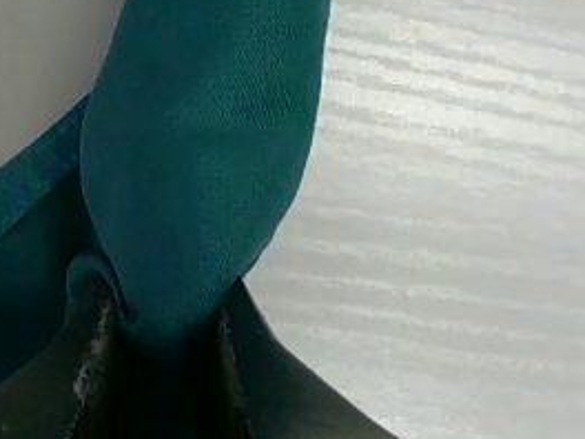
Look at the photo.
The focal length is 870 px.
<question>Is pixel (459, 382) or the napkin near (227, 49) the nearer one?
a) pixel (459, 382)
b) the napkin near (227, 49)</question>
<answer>b)</answer>
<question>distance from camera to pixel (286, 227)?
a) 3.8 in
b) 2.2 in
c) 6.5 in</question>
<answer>c)</answer>
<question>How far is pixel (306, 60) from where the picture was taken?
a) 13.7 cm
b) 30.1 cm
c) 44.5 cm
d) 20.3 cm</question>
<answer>a)</answer>
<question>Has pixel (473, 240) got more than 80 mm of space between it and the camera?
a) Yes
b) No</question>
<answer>a)</answer>
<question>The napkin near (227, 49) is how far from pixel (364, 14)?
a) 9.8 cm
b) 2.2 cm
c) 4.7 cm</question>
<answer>c)</answer>
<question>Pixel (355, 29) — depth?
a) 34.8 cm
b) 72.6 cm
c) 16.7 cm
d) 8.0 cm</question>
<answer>c)</answer>
